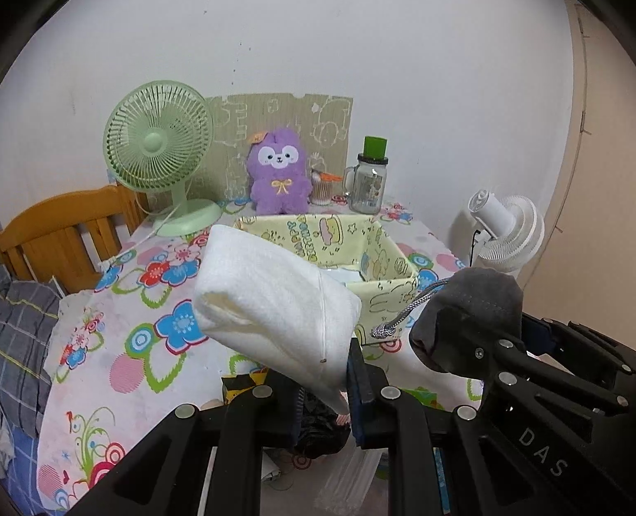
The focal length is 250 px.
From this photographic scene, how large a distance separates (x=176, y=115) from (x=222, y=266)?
0.410m

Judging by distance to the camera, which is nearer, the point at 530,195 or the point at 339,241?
the point at 339,241

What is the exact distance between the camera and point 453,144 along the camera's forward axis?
2.187ft

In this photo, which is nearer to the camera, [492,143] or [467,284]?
[467,284]

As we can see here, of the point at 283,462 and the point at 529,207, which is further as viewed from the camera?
the point at 529,207

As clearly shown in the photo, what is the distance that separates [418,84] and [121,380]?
0.880 meters

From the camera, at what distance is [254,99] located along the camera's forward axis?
515 mm

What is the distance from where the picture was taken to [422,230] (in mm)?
553

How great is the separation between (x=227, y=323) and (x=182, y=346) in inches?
9.97

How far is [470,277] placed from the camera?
118 mm

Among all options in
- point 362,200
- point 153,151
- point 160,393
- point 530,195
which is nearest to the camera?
point 160,393

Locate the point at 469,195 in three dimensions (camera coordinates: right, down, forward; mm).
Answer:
(542, -238, 781)

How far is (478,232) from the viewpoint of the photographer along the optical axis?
68.8 cm

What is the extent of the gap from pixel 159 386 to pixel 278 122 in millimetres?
596

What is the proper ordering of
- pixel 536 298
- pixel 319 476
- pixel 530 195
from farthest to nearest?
pixel 536 298, pixel 530 195, pixel 319 476

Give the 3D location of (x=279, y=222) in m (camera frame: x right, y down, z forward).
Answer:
(-0.051, -0.048, 0.332)

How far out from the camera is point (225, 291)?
6.6 centimetres

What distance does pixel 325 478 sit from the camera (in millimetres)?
153

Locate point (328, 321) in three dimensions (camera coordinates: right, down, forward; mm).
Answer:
(4, 26, 100)

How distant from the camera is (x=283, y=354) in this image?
7.6cm

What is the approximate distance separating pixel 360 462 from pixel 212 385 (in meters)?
0.166

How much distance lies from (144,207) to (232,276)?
0.689m

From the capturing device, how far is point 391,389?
0.238ft
